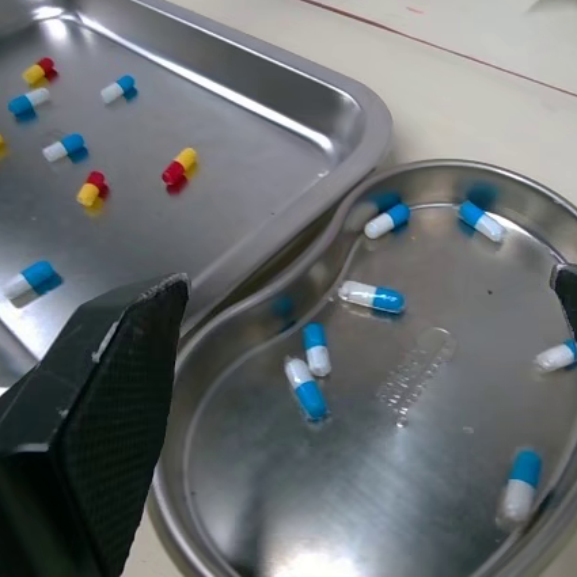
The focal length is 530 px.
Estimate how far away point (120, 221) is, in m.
0.230
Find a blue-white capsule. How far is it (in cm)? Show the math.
Pixel: (471, 213)
Endpoints: (460, 207), (503, 235)
Span in the image = sqrt((503 - 460)^2 + (235 - 207)^2) = 51 px
Actual span ≈ 2.1 cm
Depth = focal length * actual span / span in the image = 530 * 2.1 / 51 = 21.8 cm
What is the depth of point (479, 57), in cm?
30.3
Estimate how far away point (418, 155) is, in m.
0.247
